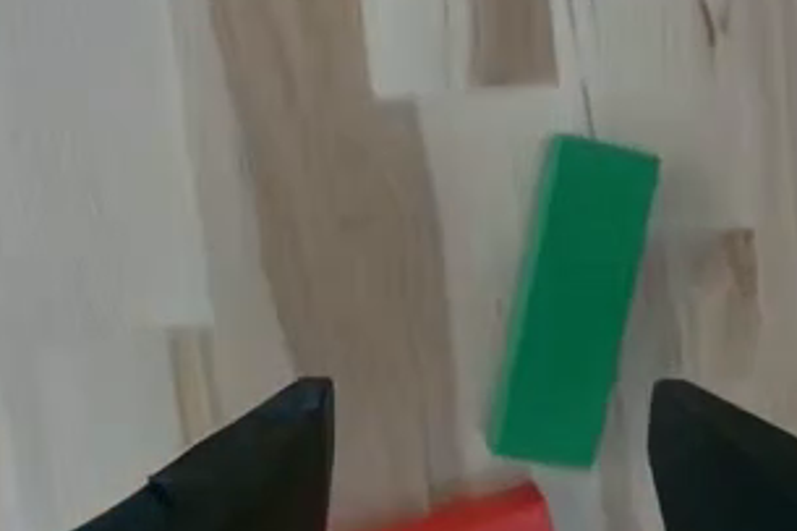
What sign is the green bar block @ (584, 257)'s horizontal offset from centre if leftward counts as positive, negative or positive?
negative
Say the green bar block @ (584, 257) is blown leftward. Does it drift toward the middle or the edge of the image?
the middle
